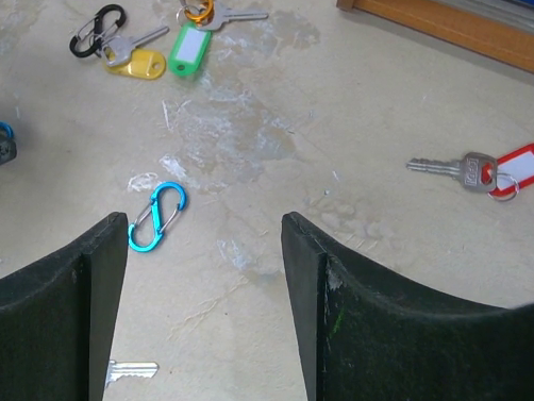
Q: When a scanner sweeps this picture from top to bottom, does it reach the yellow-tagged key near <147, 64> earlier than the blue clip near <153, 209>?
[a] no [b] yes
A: [b]
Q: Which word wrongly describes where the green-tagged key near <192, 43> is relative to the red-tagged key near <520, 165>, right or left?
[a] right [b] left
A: [a]
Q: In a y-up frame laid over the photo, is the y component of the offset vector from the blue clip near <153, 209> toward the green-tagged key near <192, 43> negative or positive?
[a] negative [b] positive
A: [b]
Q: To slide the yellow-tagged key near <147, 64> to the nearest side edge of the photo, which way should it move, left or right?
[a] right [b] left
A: [b]
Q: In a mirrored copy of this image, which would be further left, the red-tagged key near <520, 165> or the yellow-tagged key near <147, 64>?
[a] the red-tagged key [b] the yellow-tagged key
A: [a]
